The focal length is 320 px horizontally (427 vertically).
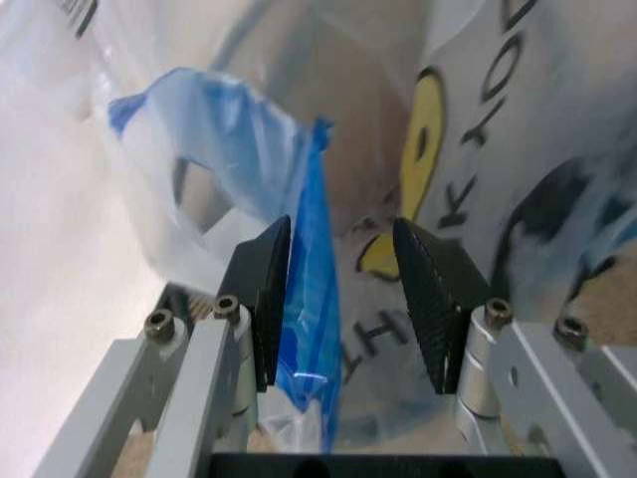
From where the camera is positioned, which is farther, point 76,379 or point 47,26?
point 76,379

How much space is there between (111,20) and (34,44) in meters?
0.064

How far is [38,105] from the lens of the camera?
1.038ft

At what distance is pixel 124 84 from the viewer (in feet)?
1.091

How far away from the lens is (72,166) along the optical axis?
356mm

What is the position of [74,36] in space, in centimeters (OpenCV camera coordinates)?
(-21.6, -13.7, 28.6)

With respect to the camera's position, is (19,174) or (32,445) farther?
(32,445)

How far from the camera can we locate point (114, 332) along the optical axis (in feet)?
1.536

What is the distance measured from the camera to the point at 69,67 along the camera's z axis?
0.958 ft

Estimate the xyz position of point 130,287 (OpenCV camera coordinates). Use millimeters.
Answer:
(-265, 50, 461)

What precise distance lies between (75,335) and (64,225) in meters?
0.125

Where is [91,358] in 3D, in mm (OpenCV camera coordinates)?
(-319, 125, 456)

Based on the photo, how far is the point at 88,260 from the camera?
15.91 inches

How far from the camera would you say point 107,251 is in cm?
41.9

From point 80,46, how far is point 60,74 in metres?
0.026

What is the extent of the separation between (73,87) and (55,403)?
33.5 cm

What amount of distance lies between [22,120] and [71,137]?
0.040 metres

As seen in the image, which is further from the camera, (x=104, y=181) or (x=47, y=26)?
(x=104, y=181)

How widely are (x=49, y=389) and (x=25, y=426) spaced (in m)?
0.043

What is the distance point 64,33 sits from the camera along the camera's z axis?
0.281m

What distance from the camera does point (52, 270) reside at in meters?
0.379
